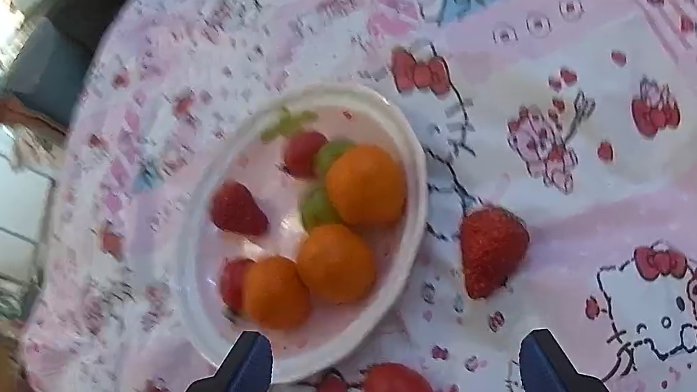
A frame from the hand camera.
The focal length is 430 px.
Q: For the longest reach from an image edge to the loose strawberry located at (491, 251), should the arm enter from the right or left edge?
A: left
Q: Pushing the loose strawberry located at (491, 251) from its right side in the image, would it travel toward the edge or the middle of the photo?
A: the middle
